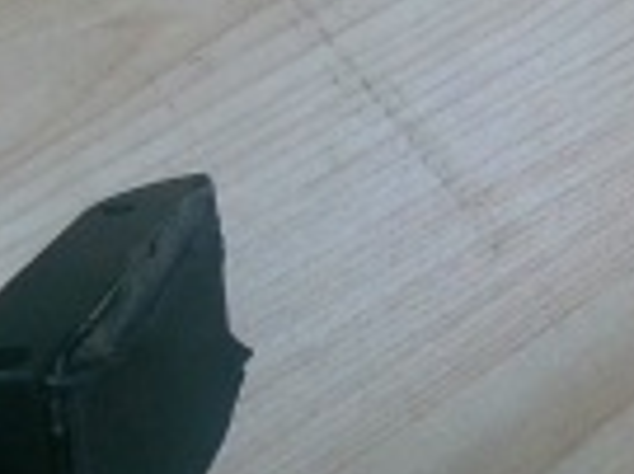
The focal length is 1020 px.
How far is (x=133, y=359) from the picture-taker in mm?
84

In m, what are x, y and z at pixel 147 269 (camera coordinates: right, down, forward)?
(-0.014, 0.003, 0.091)

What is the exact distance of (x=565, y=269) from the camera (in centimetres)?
18.0

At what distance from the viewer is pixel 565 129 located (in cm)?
19.3

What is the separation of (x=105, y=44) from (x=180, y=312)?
4.65 inches

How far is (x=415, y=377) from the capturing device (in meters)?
0.17

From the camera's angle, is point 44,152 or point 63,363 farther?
point 44,152

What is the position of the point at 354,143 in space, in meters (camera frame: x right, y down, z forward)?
(0.008, -0.017, 0.192)

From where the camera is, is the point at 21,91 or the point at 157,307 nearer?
the point at 157,307

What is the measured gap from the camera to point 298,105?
195mm

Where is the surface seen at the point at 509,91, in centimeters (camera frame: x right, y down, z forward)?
(3.8, -2.8, 19.6)

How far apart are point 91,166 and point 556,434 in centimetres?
9.4

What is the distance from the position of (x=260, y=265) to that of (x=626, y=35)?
0.09 m

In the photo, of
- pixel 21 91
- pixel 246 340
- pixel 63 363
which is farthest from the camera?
pixel 21 91

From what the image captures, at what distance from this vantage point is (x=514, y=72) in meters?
0.20

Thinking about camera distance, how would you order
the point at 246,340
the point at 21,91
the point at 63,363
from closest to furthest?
the point at 63,363
the point at 246,340
the point at 21,91

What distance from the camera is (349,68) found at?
0.20m

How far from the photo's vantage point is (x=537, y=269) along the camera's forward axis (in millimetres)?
180

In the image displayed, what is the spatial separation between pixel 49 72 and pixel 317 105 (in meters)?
0.05

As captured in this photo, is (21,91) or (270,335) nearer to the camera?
(270,335)

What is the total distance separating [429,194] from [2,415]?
121 millimetres

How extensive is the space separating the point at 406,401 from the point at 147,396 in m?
0.09

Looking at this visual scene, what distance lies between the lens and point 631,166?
189 millimetres
